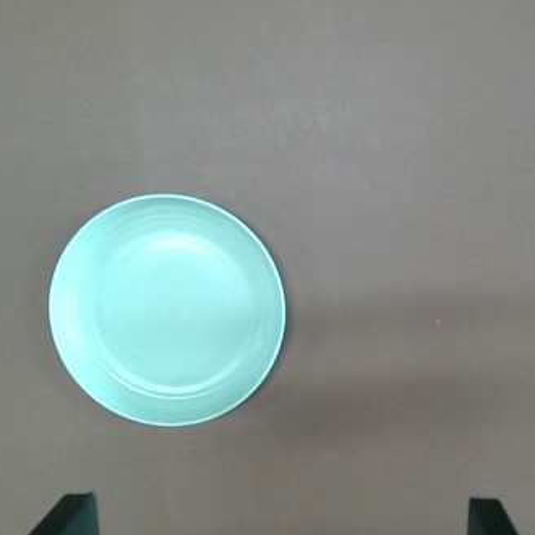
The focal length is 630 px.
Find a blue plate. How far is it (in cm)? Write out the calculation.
Position in the image: (166, 295)
Edges: (49, 310), (284, 310)
Size in the image = 284 - 49 = 235 px
Real size: about 19.7 cm
Distance from the camera = focal length * real size / size in the image = 630 * 19.7 / 235 = 52.8 cm
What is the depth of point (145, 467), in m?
0.569
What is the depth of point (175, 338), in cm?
54.9
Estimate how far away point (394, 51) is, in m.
0.523
